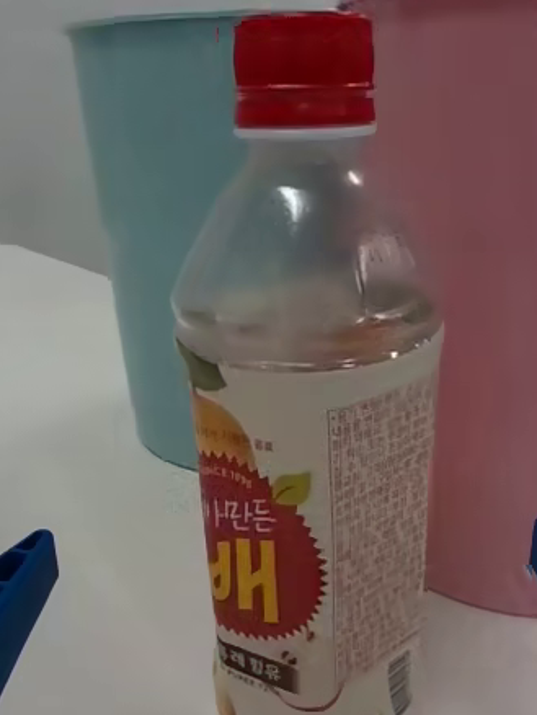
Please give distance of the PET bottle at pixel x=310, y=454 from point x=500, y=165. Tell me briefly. ~10.4 cm
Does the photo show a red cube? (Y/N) N
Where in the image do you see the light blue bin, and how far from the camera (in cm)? x=149, y=224, 29.6 cm
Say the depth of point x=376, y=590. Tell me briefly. The camera is 16.5 cm from point x=376, y=590.
